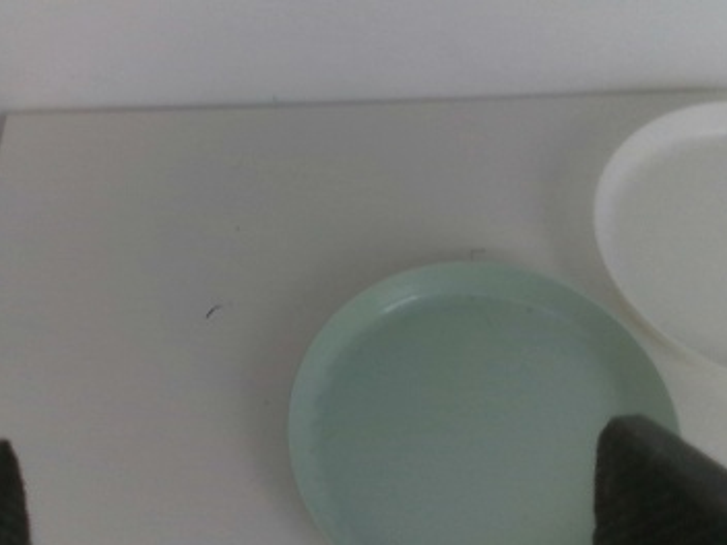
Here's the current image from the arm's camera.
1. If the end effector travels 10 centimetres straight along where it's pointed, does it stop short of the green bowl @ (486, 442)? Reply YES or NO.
YES
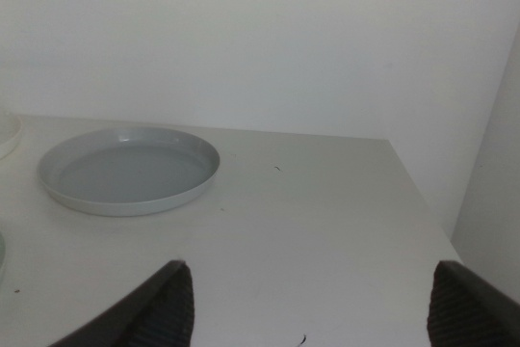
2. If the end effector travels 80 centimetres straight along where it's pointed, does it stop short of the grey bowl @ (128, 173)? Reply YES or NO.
NO
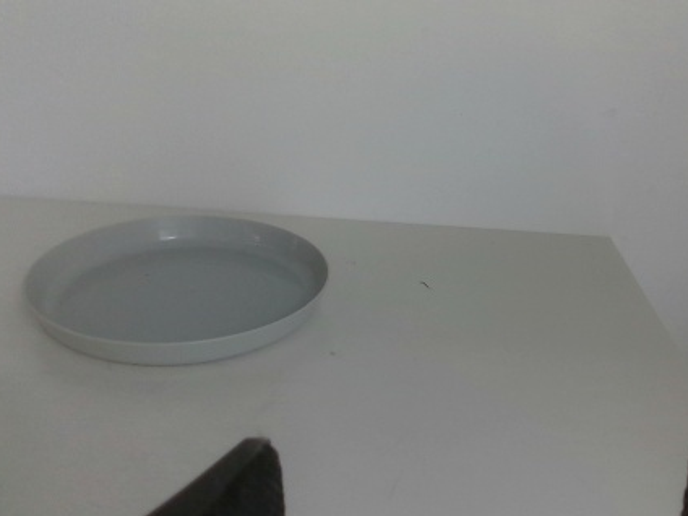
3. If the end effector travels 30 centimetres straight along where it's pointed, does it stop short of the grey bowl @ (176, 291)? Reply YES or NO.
YES
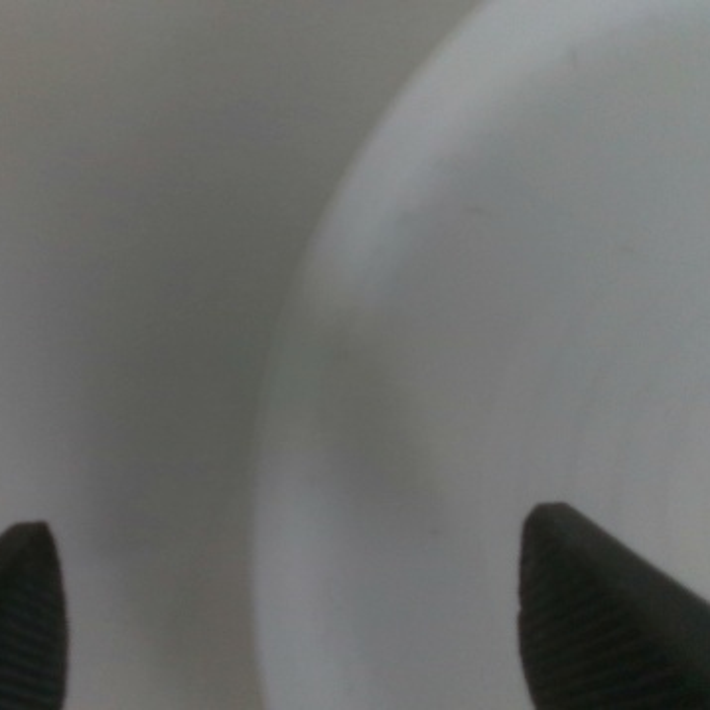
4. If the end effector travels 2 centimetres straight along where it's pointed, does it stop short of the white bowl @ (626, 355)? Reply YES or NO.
YES
